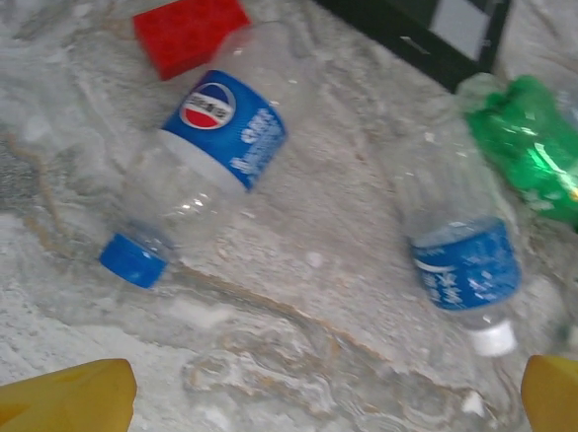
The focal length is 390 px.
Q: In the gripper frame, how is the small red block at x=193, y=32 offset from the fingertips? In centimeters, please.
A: left: 7.9, up: 8.2, forward: 18.6
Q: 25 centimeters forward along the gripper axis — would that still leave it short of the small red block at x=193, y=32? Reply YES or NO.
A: NO
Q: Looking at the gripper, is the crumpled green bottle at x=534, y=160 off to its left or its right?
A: right
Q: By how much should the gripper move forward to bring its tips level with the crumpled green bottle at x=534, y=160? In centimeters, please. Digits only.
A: 22.1
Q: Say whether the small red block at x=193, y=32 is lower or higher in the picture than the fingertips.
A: higher
